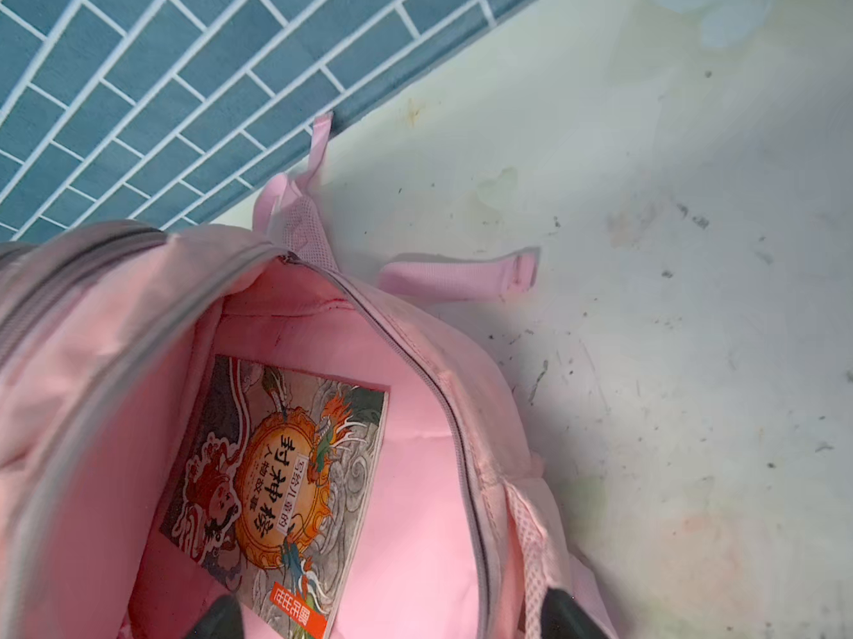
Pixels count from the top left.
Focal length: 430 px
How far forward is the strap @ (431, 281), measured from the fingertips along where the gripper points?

278 mm

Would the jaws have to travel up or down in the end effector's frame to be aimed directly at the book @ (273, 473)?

down

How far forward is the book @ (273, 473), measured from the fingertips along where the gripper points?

117 mm

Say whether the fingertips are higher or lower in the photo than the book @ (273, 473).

lower

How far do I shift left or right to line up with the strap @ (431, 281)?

43 mm to the right

